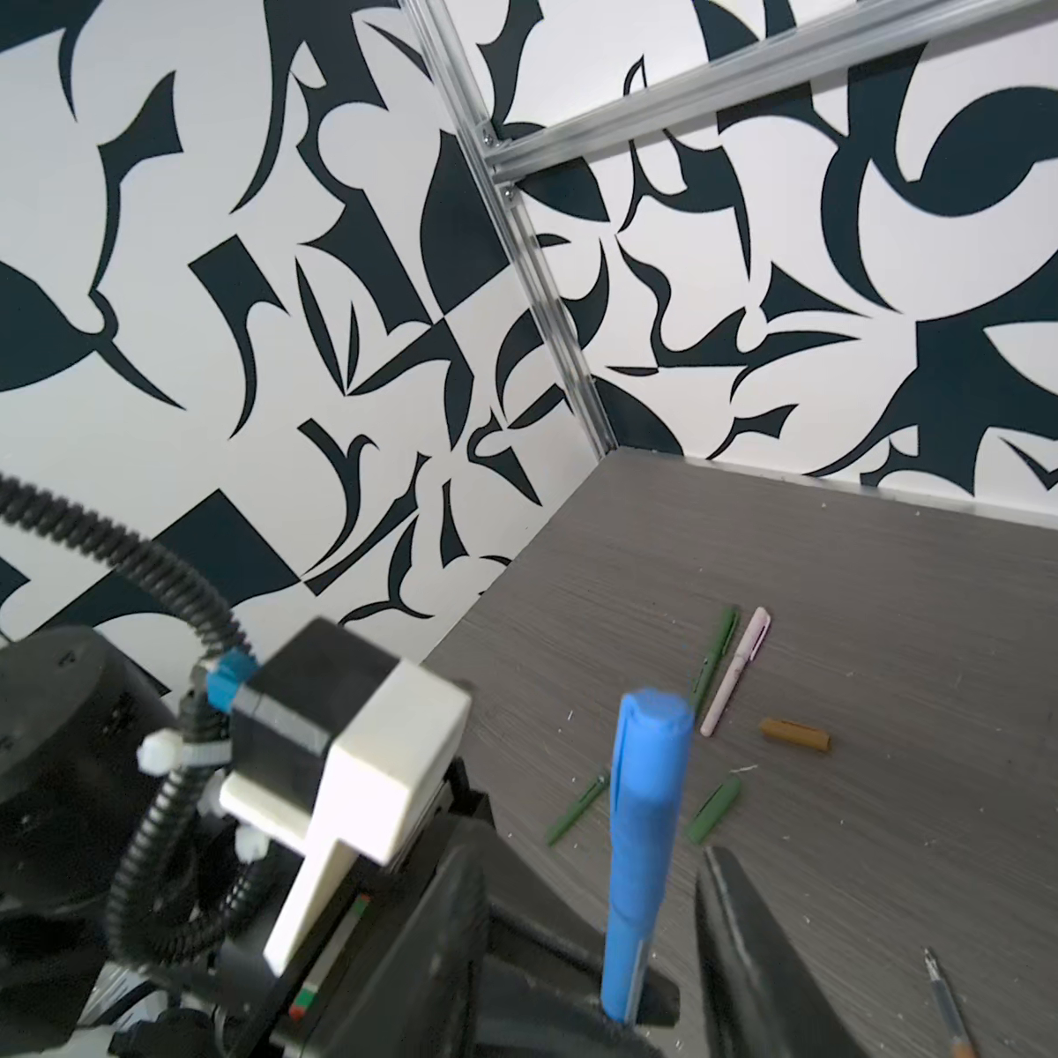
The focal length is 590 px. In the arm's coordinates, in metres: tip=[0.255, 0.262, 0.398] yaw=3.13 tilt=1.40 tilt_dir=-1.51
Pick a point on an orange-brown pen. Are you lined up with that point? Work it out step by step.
Orange-brown pen: pixel (940, 986)
Spot straight below the gripper: below the picture
Gap right in the picture ≈ 0.074 m
Gap up in the picture ≈ 0.086 m
Picture right, in the arm's axes = (cos(yaw), sin(yaw)) = (cos(3.13), sin(3.13)) = (-1.000, 0.012)
Picture up, in the arm's axes = (-sin(yaw), cos(yaw)) = (-0.012, -1.000)
Move = gap right × picture right + gap up × picture up = 0.074 × (-1.000, 0.012) + 0.086 × (-0.012, -1.000) = (-0.075, -0.085) m
Target = tip + move = (0.255, 0.262) + (-0.075, -0.085) = (0.180, 0.177) m
Length of the move = √((-0.075)² + (-0.085)²) = 0.113 m
Lined up (within 0.02 m)? 0.113 ≥ 0.02, so no
